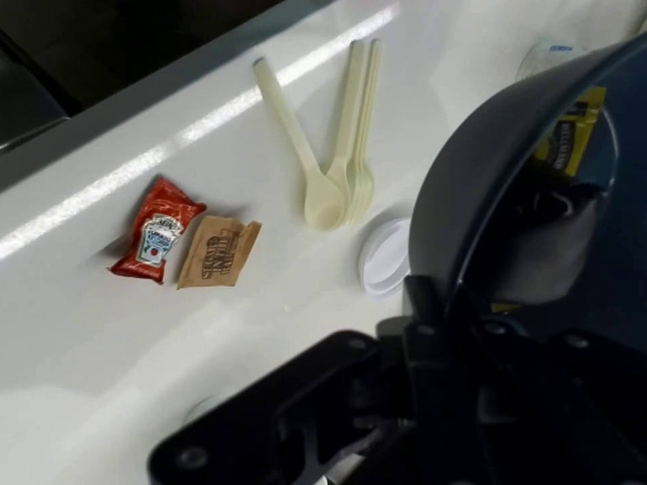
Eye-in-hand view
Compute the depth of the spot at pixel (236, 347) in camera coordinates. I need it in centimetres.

Its depth is about 43.5 cm.

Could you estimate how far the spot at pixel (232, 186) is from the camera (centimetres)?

35.1 cm.

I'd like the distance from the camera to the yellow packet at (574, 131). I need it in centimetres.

Roughly 19.1 cm from the viewpoint.

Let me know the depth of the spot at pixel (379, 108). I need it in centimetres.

40.3 cm or so.

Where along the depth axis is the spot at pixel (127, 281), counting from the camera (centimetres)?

The camera is 33.7 cm from the spot at pixel (127, 281).

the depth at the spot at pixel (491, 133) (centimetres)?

14.8 cm.

